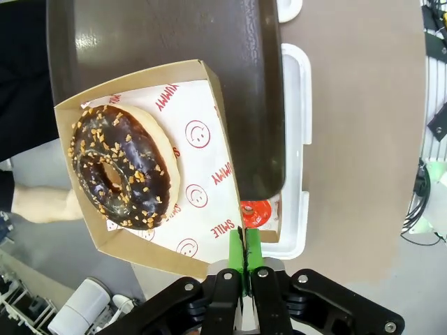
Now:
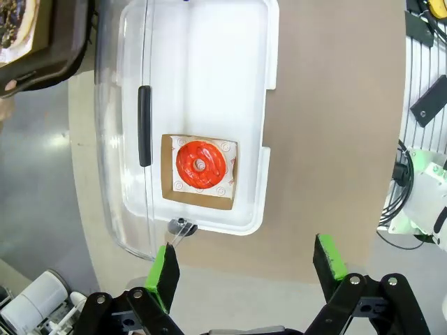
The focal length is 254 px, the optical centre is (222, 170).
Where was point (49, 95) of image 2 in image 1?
hidden
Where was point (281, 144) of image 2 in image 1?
[318, 185]
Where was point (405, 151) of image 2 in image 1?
[422, 165]
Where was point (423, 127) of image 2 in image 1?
[439, 141]
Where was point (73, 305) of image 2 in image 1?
[117, 307]
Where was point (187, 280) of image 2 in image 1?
hidden
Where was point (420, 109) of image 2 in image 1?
[436, 126]
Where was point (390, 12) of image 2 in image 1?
[413, 52]
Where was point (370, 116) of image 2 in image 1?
[393, 154]
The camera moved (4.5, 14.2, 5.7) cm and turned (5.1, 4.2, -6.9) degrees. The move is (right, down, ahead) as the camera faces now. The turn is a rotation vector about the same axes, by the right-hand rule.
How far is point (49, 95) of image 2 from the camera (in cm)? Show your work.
Match in image 1: hidden, so can't triangulate
Depth by eye ≈ 155.6 cm
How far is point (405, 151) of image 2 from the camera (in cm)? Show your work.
Match in image 1: (422, 165)
Lens distortion: too large to triangulate
Depth by eye ≈ 50.0 cm
